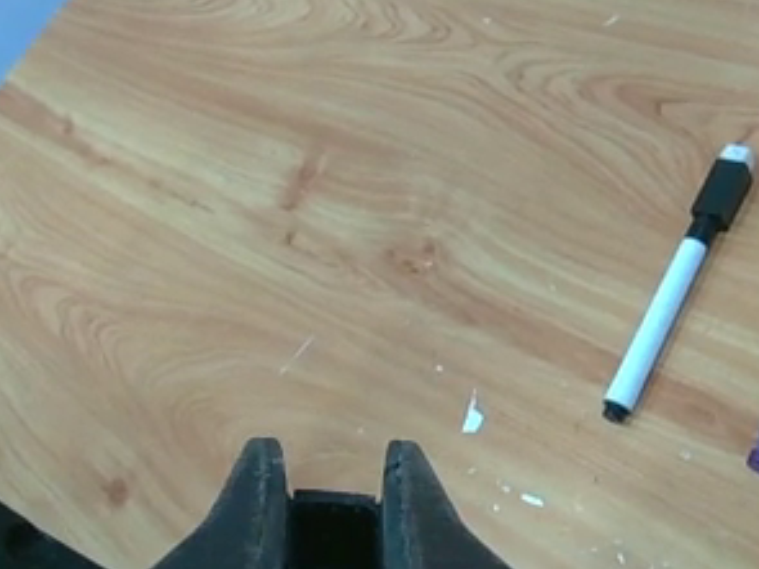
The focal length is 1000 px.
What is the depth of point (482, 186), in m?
0.429
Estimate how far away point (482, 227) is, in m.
0.418
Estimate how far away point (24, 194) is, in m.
0.613
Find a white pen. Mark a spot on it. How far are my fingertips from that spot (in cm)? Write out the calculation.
Where the fingertips would meet: at (304, 463), depth ~ 14.9 cm
White pen: at (729, 181), depth ~ 35.4 cm
Forward = object depth - fingertip depth = 35.4 - 14.9 = 20.5 cm
Right of the fingertips ~ 14.2 cm
Down from the fingertips ~ -7.3 cm
Total distance = sqrt(forward**2 + right**2 + down**2) = sqrt(20.5**2 + 14.2**2 + (-7.3)**2) = 26.0 cm
